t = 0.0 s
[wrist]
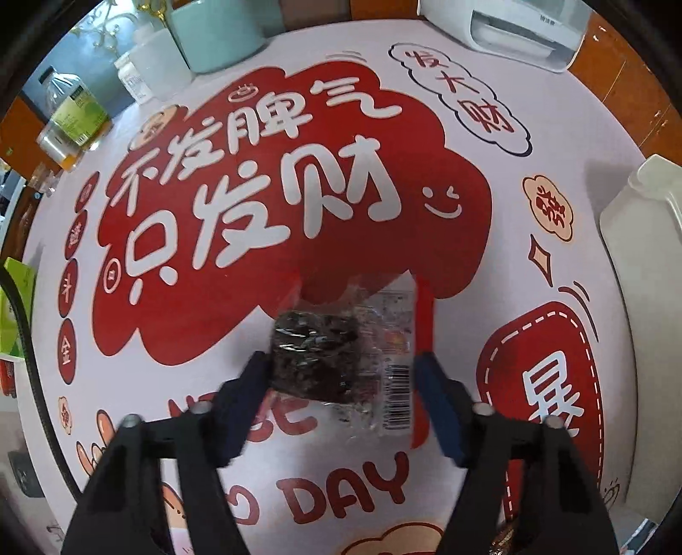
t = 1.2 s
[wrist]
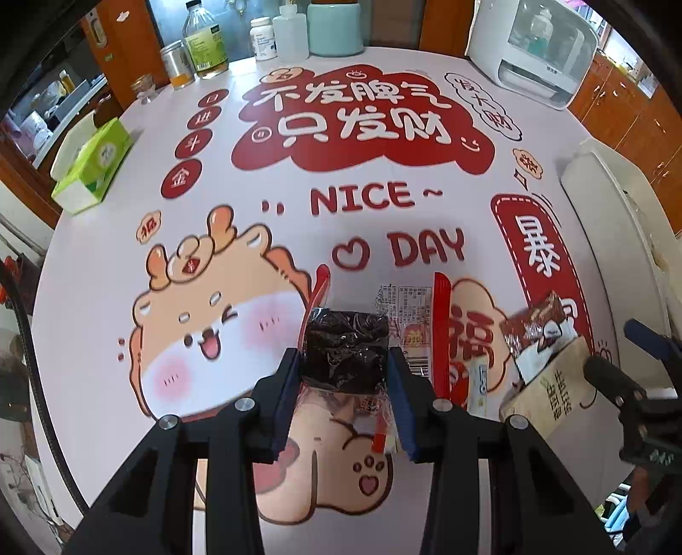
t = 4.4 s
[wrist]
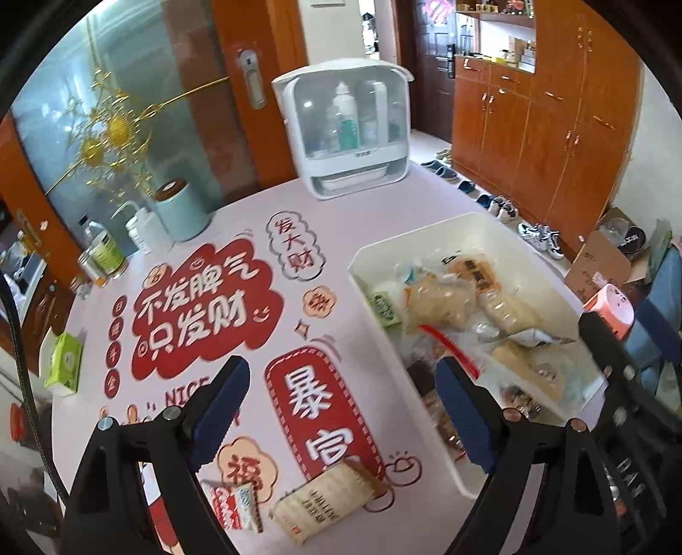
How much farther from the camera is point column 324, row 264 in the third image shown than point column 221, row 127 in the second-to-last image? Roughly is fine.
7 inches
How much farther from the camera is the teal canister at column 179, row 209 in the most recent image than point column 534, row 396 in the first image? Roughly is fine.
15 inches
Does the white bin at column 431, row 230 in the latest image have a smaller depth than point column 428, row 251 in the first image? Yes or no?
no
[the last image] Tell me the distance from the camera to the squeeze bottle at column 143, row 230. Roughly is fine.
about 19 inches
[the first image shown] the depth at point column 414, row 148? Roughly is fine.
about 6 inches
